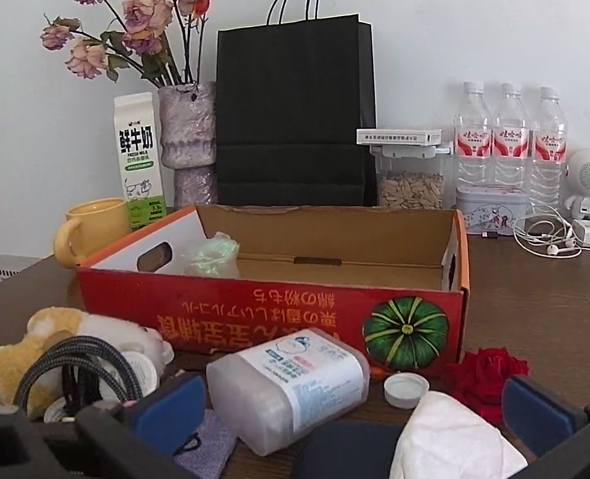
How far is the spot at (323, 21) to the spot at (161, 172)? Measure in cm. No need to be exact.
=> 38 centimetres
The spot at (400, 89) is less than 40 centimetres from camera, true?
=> no
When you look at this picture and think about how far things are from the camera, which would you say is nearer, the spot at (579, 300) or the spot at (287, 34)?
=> the spot at (579, 300)
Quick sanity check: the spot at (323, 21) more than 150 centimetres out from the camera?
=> no
